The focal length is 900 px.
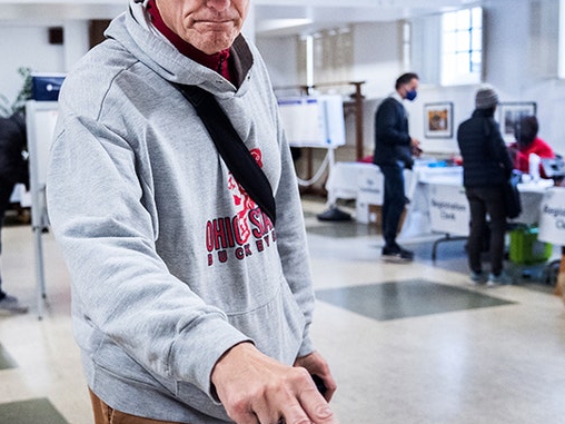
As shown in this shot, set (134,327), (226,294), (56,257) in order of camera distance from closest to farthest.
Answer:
(134,327) < (226,294) < (56,257)

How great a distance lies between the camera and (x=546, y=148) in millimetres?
8696

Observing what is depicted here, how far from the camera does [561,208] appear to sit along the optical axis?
7032mm

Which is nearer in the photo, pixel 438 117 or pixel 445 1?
pixel 445 1

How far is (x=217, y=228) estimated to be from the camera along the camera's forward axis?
54.3 inches

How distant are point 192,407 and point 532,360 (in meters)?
4.19

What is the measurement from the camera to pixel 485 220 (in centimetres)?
753

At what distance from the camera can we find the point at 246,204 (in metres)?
1.44

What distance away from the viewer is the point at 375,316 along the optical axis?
247 inches

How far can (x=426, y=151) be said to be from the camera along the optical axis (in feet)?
38.8

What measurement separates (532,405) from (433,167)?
4981mm

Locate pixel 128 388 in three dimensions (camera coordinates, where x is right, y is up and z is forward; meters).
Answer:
(-0.24, -0.27, 1.36)

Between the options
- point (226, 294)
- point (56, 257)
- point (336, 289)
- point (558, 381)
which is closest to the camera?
point (226, 294)

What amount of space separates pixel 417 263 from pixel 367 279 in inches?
39.3

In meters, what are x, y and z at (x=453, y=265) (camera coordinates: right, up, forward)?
(1.52, -0.48, 8.25)

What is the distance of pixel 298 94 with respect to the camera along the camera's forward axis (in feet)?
48.6

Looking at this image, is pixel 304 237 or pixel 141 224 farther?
pixel 304 237

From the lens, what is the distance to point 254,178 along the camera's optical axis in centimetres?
142

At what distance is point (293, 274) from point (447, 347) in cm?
398

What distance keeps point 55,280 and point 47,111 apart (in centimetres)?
193

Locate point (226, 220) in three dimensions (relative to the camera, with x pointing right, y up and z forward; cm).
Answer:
(-9, -1, 139)

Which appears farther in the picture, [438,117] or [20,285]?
[438,117]

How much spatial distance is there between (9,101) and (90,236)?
13.1 metres
